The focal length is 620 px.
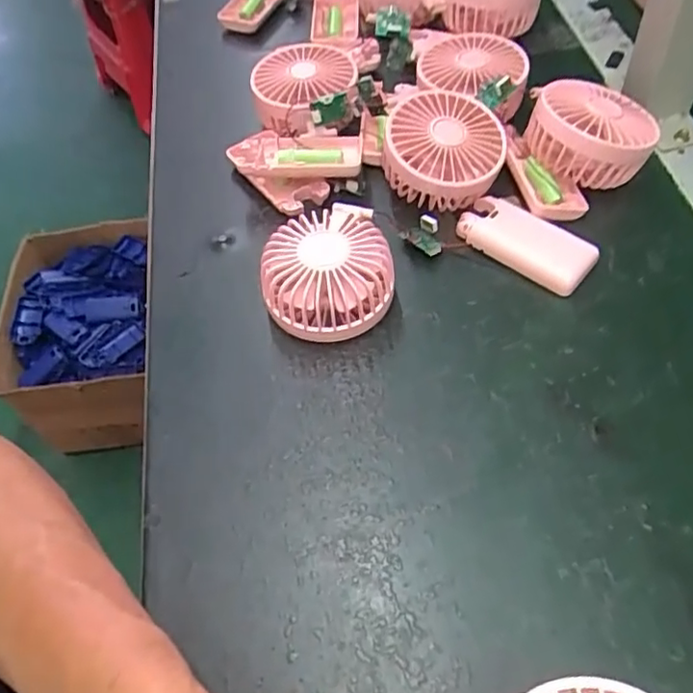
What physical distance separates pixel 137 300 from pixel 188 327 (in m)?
0.705

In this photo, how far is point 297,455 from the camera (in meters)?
0.369

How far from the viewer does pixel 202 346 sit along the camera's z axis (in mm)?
423

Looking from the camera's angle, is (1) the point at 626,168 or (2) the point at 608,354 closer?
(2) the point at 608,354

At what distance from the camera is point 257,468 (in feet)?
1.198

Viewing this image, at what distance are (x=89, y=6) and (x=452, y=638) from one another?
1.684m

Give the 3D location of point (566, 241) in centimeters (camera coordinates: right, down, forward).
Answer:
(15.1, -7.2, 43.0)

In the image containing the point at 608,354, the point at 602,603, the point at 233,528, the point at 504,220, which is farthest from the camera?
the point at 504,220

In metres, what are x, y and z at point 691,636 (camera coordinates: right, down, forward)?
(0.166, 0.140, 0.302)

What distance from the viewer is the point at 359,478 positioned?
35.9 cm

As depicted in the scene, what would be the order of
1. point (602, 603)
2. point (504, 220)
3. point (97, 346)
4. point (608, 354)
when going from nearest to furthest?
point (602, 603), point (608, 354), point (504, 220), point (97, 346)

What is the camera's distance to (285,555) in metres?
0.340

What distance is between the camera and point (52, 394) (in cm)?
100.0

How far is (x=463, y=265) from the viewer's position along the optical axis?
447mm

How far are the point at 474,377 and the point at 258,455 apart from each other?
0.467ft

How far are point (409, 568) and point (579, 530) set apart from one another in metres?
0.093

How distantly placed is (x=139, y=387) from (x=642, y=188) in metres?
0.780

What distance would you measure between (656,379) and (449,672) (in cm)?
21.2

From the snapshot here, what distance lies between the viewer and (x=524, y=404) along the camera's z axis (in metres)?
0.380

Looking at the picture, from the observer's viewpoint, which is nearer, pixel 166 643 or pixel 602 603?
pixel 166 643

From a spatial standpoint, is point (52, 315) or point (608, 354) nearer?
point (608, 354)

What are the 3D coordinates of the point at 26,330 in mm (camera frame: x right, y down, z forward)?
(-546, -27, 1061)

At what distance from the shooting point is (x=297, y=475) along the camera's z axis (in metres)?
0.362
